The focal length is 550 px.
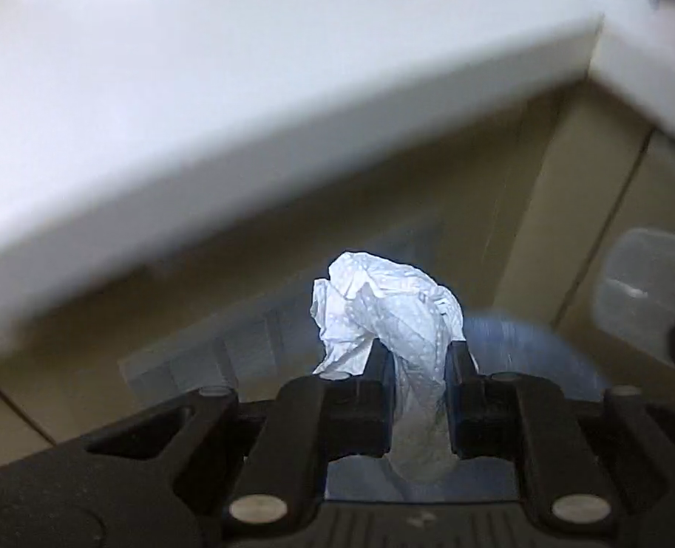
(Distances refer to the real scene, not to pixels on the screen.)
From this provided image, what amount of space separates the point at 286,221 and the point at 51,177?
0.126m

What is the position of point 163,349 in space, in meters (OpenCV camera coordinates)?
(-0.097, 0.043, 0.295)

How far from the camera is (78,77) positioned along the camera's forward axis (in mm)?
227

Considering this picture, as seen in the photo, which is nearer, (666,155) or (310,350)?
(666,155)

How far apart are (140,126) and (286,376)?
0.780 feet

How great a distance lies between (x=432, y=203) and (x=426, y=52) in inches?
5.03

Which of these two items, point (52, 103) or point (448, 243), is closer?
point (52, 103)

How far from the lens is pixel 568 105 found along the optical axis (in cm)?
35.4

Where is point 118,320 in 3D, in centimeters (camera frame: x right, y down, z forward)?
(-10.9, 2.5, 25.9)

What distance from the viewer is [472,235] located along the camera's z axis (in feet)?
1.370

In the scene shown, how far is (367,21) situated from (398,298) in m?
0.161

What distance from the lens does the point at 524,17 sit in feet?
0.870

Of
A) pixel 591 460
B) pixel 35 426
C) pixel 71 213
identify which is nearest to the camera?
pixel 591 460

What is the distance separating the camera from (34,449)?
0.919 feet

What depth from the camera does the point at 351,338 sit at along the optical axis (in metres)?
0.166

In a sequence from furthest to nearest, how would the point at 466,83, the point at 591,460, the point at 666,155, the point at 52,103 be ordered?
the point at 666,155, the point at 466,83, the point at 52,103, the point at 591,460

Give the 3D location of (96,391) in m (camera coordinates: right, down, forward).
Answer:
(-0.135, 0.066, 0.284)

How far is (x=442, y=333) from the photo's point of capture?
0.158 metres

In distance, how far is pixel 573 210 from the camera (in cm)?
39.9

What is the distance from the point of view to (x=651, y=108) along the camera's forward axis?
0.884ft

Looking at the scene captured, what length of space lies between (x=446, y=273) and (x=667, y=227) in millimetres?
176

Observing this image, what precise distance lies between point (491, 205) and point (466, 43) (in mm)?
178

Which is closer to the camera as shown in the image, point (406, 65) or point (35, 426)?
point (406, 65)
